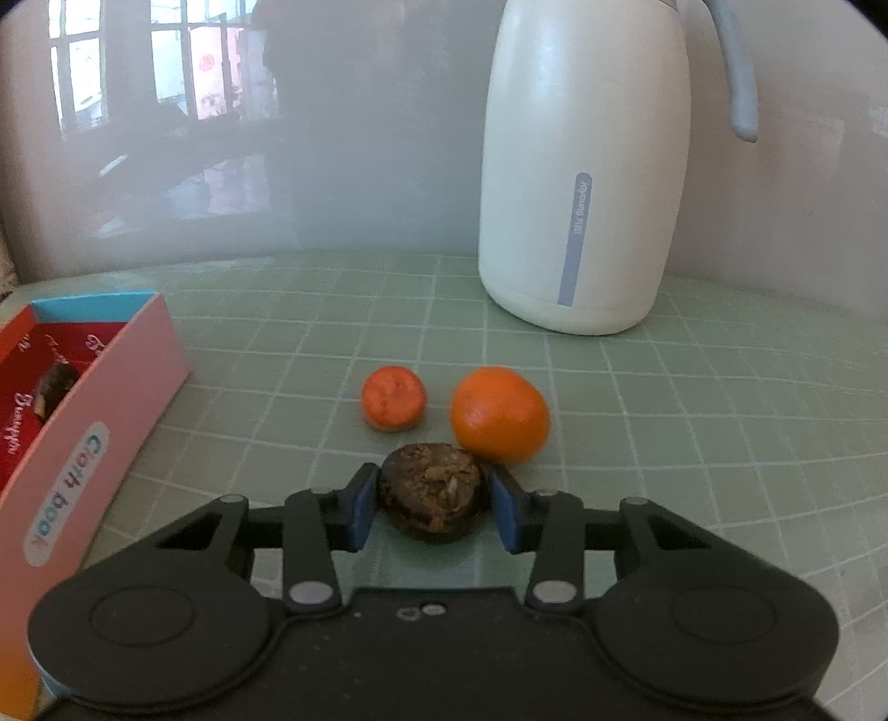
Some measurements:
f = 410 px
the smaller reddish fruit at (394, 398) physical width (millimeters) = 31
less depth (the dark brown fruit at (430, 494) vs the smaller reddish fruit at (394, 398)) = dark brown fruit
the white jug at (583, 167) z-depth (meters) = 0.178
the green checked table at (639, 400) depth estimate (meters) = 0.202
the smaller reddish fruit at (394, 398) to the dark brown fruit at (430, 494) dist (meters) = 0.069
